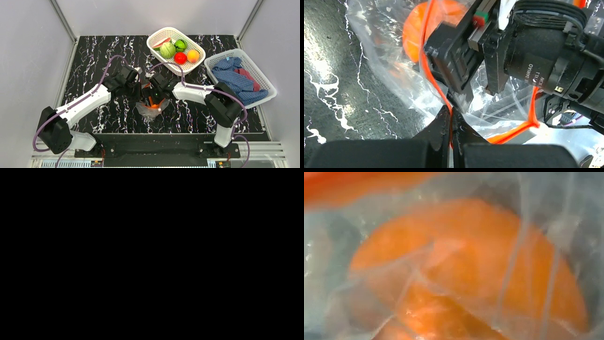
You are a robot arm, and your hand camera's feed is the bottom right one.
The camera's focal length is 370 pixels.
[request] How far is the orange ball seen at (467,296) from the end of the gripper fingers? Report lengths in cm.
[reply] 5.2
